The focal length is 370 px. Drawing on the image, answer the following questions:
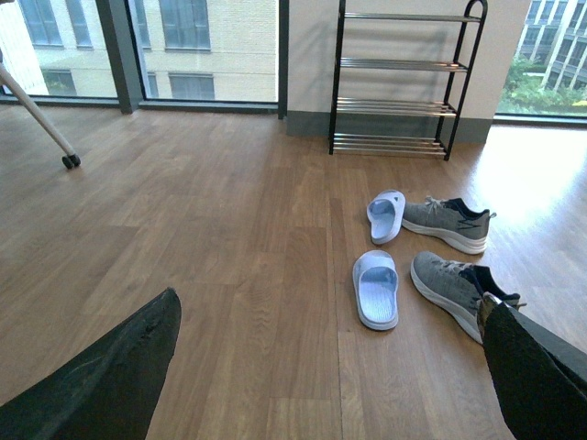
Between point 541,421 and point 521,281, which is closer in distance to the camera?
point 541,421

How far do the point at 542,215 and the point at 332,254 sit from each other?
0.690 m

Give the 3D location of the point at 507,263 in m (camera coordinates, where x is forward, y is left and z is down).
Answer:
(0.915, -0.540, 0.097)

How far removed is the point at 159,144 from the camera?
5.252 feet

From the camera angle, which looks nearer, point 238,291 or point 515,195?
point 238,291

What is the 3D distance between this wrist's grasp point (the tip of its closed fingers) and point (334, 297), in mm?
727

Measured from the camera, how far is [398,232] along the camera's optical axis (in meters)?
1.006

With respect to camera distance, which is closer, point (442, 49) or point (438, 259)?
point (438, 259)

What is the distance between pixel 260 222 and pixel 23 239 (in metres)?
0.654

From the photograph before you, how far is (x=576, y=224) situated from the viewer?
1069mm

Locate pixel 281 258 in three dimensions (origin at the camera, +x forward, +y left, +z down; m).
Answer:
(0.917, 0.030, 0.085)

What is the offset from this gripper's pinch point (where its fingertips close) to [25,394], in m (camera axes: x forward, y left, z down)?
(-0.039, 0.055, 0.008)

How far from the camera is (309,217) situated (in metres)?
1.078

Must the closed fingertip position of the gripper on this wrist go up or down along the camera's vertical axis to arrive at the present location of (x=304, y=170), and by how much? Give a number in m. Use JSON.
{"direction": "up", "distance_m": 0.221}

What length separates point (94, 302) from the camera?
787 mm

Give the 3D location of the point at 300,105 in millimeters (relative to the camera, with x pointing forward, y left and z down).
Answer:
(1592, -31, -519)

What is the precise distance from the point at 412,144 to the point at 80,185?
1323 millimetres

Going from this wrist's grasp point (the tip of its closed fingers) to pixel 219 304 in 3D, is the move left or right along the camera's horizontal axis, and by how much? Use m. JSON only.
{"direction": "left", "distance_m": 0.167}

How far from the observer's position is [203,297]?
80.6cm

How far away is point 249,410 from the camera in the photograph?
592 millimetres

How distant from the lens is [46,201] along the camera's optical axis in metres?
1.182

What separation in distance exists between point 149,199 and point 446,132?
1259mm

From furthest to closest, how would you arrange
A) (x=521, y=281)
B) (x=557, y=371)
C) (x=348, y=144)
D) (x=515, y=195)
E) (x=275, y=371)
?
1. (x=348, y=144)
2. (x=515, y=195)
3. (x=521, y=281)
4. (x=275, y=371)
5. (x=557, y=371)

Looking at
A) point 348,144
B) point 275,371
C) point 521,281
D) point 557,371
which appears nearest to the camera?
point 557,371

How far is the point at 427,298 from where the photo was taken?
80.3cm

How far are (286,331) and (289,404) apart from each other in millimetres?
154

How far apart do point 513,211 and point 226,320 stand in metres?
0.938
